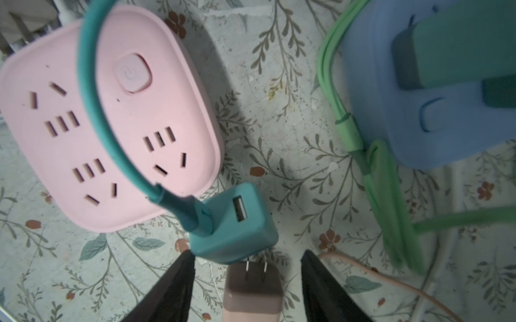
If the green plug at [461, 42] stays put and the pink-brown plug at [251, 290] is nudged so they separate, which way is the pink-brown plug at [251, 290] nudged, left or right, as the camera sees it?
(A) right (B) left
B
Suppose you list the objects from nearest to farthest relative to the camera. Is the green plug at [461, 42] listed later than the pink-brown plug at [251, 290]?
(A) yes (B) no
B
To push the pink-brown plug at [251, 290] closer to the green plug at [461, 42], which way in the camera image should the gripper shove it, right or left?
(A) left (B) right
B
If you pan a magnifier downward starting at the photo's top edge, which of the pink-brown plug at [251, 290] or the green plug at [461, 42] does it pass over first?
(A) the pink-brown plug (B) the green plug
B
